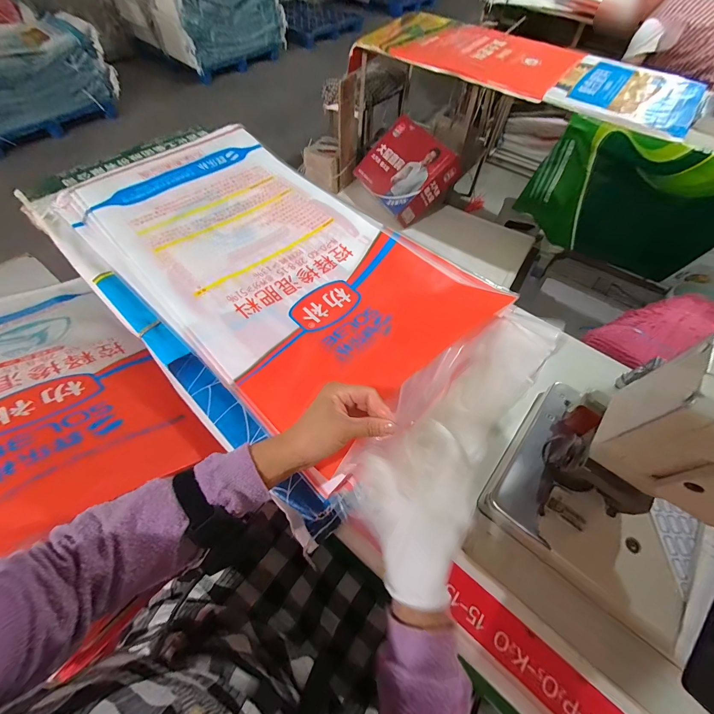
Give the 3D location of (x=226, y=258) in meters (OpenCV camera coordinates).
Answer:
(-0.257, -0.194, 0.636)

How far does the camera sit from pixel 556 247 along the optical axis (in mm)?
1541

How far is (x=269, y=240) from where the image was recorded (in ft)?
2.217

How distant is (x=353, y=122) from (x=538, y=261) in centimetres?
108.6

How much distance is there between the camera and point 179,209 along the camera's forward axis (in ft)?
2.289

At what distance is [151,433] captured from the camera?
1.655ft

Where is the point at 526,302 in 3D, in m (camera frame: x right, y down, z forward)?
(0.820, -0.266, 1.563)

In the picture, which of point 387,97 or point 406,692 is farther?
point 387,97

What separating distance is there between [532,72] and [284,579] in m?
1.739

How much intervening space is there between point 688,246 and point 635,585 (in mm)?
1395

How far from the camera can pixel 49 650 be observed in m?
0.229

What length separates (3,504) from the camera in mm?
396

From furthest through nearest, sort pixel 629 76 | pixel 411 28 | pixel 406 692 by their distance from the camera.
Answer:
pixel 411 28 → pixel 629 76 → pixel 406 692

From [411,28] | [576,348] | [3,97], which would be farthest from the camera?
[3,97]

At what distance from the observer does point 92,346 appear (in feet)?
2.169

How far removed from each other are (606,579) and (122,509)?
52.0cm

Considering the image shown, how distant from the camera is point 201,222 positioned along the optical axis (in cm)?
68.5

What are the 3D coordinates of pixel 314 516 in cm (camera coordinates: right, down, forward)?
(-5.7, 21.2, 42.9)

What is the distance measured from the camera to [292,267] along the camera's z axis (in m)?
0.643

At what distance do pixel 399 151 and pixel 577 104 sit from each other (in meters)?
0.669

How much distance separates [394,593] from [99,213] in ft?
2.791

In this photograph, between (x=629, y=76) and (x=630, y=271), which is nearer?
(x=629, y=76)

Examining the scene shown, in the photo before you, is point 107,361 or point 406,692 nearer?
point 406,692
